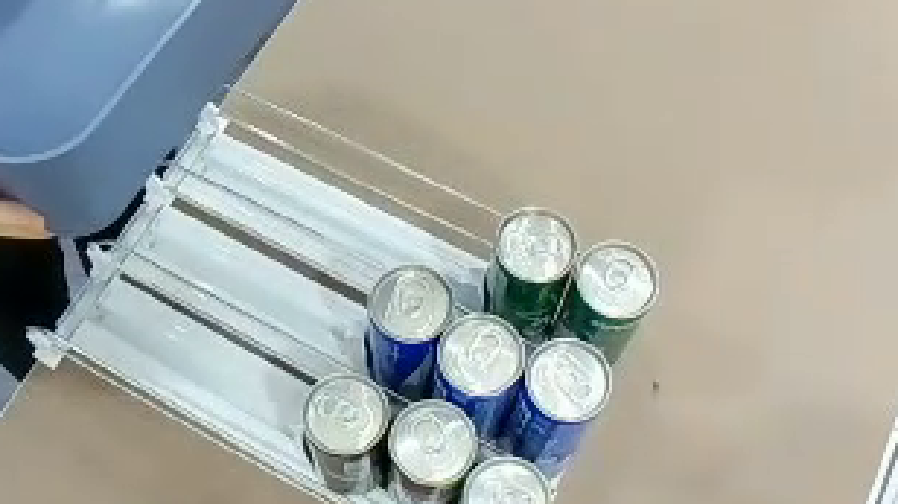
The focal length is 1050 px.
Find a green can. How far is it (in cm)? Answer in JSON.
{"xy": [529, 269], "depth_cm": 62.6}
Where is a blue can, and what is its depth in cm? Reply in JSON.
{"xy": [569, 377], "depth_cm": 59.5}
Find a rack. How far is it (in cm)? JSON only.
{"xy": [225, 298], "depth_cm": 77.8}
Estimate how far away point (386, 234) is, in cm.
79.2
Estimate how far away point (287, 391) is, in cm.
74.5
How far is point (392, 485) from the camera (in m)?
0.661
